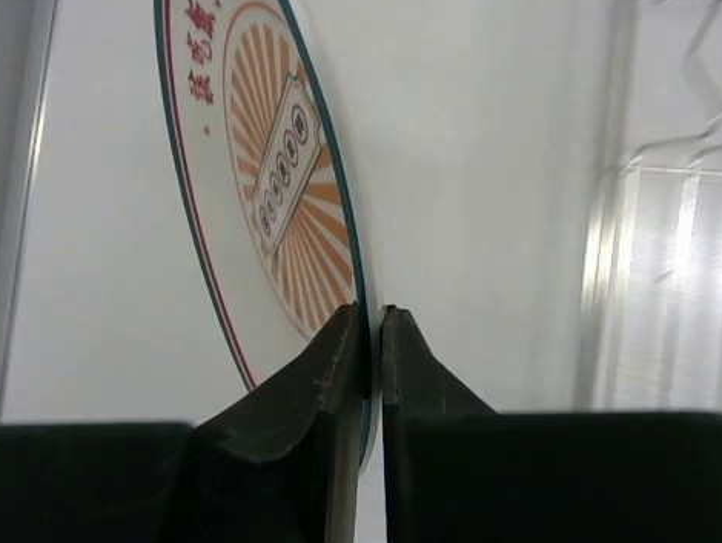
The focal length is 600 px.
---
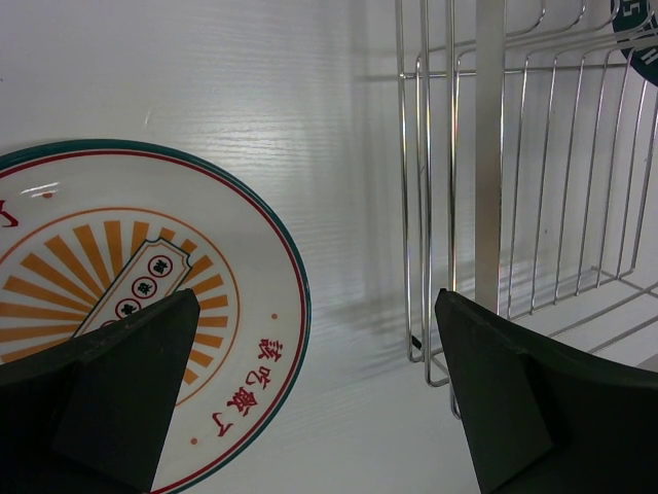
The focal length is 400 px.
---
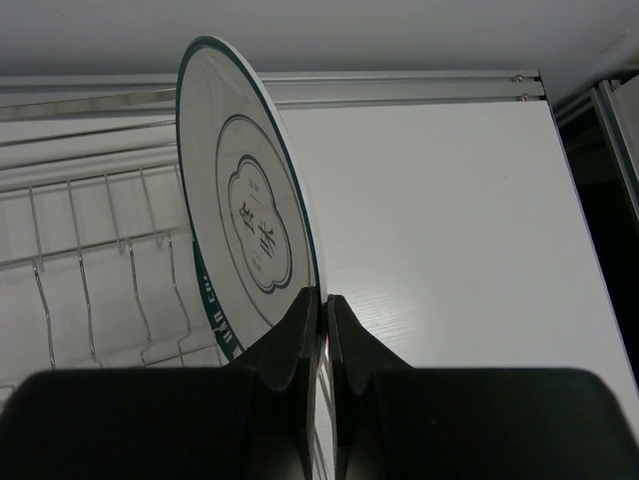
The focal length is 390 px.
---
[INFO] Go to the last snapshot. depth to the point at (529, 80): 22 inches.
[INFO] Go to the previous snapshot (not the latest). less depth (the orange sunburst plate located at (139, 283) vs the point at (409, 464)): The orange sunburst plate located at (139, 283).
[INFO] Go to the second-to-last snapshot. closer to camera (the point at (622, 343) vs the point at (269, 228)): The point at (269, 228).
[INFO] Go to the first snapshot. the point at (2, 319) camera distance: 20 inches.
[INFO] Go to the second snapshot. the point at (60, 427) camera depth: 3 inches.
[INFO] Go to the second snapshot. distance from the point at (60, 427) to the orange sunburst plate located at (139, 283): 6 inches.
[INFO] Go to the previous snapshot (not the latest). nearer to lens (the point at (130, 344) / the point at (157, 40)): The point at (130, 344).
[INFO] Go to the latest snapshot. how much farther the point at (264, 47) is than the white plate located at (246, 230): 9 inches.
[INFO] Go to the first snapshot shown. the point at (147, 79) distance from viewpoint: 17 inches.
